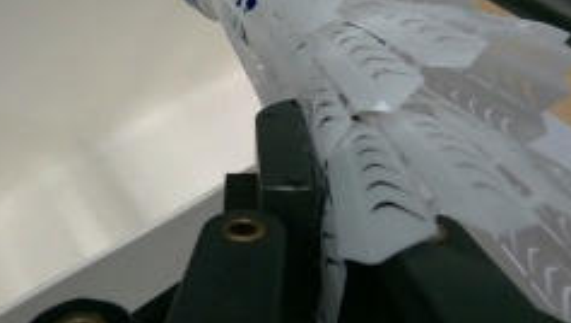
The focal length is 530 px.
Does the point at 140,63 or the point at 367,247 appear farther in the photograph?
the point at 140,63

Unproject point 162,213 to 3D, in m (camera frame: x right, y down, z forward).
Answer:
(-0.077, 0.032, 0.326)

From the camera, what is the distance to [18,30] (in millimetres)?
274

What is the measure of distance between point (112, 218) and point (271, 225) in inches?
10.85

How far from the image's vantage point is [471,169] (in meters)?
0.088

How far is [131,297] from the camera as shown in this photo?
186 millimetres

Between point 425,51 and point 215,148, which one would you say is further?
point 215,148

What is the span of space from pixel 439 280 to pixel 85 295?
0.138 m

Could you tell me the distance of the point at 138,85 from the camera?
354mm

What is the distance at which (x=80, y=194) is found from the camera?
1.095 ft

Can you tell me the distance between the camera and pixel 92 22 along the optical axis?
0.301 metres

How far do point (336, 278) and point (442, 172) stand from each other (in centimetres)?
2.5

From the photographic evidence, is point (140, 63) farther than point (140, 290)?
Yes

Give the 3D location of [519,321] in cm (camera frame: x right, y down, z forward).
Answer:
(2.4, 1.6, 5.7)

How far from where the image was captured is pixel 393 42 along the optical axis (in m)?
0.103

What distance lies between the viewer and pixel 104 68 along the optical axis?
0.328 metres

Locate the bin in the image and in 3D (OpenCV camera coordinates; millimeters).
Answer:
[25, 102], at (-158, -36, 307)

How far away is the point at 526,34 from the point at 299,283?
3.07 inches
